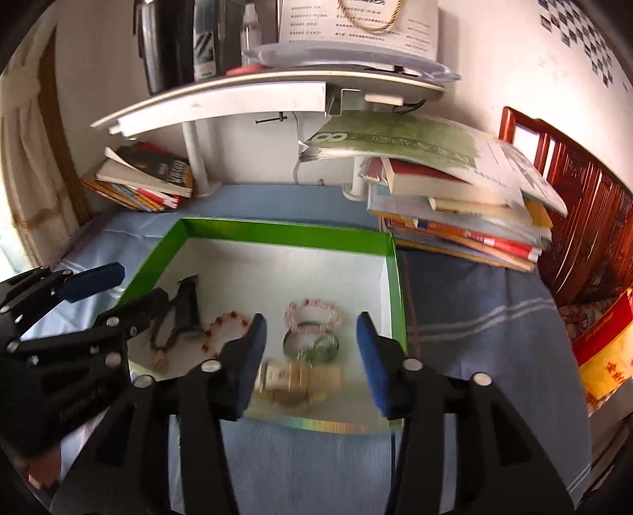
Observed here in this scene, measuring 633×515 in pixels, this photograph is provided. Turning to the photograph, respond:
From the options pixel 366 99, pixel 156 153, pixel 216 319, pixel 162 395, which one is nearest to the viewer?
pixel 162 395

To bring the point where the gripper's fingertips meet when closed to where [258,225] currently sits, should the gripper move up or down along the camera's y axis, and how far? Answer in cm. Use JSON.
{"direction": "up", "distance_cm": 7.5}

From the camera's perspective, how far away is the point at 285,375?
163 mm

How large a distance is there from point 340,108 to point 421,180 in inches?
4.74

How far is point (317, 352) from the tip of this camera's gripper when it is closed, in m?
0.119

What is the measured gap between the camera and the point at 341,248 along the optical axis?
28.6cm

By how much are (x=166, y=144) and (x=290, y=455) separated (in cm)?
65.6

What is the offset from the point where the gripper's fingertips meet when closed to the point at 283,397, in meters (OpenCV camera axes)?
(-0.025, 0.076, 0.042)

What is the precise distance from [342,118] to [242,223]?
20.6 centimetres

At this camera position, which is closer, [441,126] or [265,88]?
[265,88]

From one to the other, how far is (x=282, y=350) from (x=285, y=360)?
0.012m

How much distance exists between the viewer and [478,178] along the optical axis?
193 millimetres

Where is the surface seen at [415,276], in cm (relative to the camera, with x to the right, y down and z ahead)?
(13.5, 2.5, 30.1)

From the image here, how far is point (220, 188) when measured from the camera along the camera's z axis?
0.522m

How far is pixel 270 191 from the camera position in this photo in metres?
0.504

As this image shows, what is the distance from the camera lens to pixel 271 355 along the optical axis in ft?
0.764

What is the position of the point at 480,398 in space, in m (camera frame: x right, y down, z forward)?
(0.053, 0.044, 0.053)

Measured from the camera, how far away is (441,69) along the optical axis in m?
0.175

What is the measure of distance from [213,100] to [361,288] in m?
0.267

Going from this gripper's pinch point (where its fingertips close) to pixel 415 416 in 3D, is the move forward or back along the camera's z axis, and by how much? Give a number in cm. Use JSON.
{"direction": "back", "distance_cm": 7.7}

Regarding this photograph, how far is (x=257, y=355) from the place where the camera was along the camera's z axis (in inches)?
3.55

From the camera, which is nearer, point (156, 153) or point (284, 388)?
point (284, 388)

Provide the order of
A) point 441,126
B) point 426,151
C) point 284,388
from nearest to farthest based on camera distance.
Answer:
point 284,388 < point 426,151 < point 441,126

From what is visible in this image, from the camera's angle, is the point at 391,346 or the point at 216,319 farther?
the point at 216,319

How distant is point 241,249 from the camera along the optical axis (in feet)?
1.022

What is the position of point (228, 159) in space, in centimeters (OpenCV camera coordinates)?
(-19.7, -22.9, 51.5)
